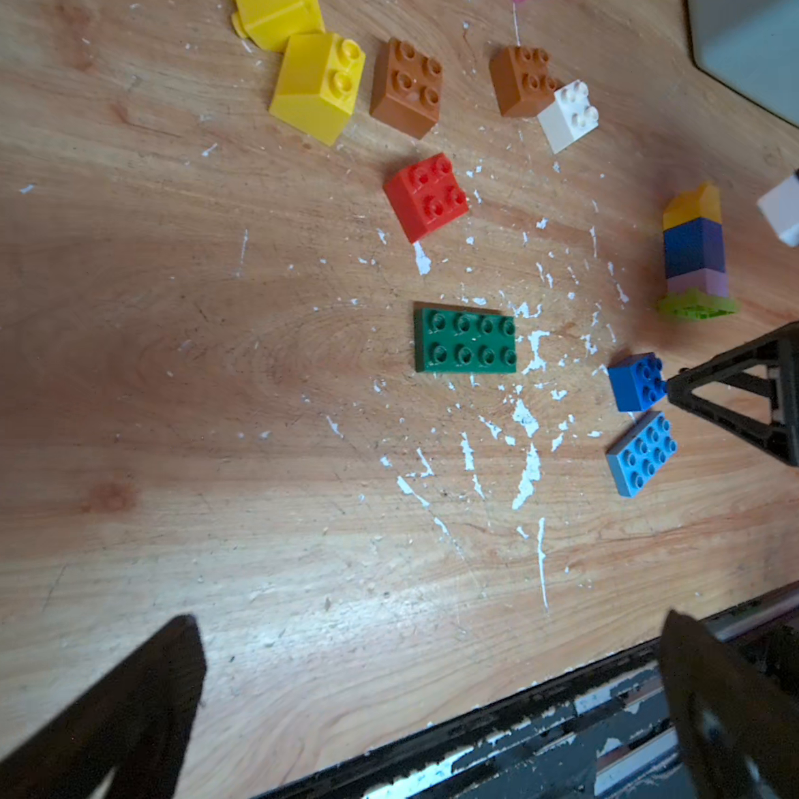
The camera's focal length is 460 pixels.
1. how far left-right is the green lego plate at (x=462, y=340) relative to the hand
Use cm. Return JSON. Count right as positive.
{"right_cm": 2.0}
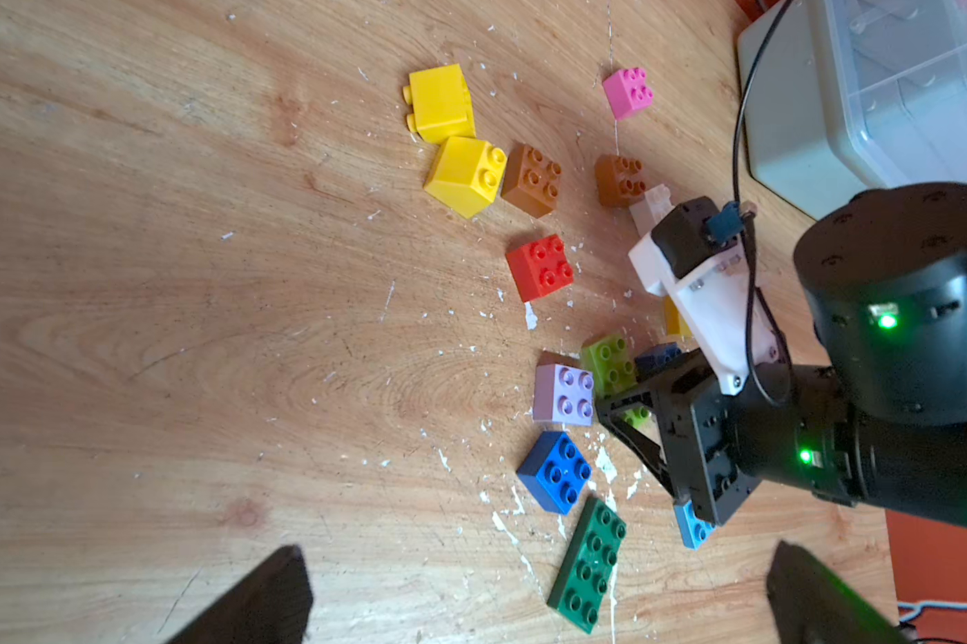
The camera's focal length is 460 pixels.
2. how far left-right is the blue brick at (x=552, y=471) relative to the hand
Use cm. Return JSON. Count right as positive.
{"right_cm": 1.1}
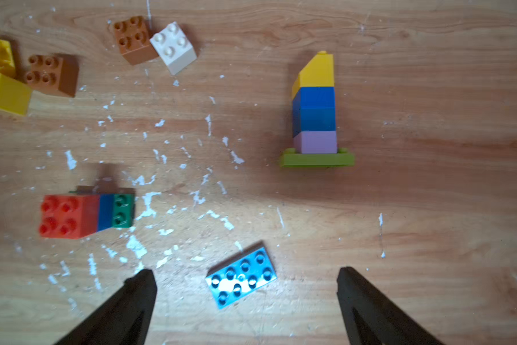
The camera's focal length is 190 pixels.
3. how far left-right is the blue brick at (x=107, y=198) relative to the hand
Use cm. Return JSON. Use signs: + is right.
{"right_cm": -13.4}
